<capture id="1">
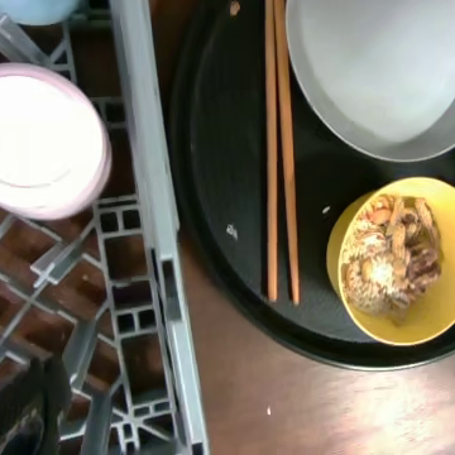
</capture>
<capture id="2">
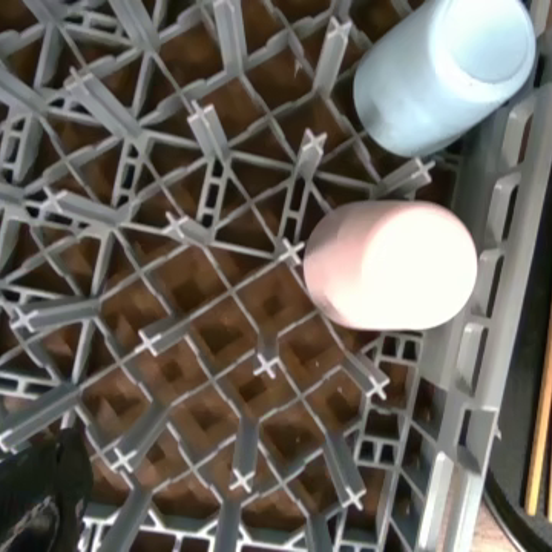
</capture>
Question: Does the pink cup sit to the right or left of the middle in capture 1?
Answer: left

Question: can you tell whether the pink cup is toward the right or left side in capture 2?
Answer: right

